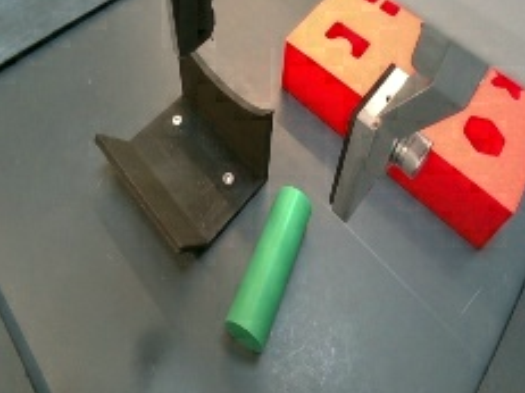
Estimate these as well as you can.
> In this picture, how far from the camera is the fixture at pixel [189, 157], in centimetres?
34.4 centimetres.
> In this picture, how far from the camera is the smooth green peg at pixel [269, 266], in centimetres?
27.1 centimetres.
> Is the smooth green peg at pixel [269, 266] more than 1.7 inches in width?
No.
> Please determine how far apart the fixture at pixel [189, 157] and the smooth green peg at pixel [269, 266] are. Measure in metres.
0.121 metres.
